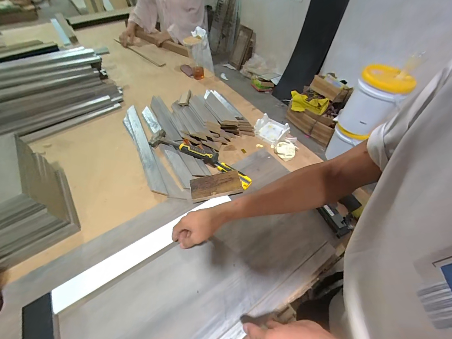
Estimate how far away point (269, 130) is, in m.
0.74
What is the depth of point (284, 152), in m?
0.67
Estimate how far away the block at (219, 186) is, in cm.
59.8
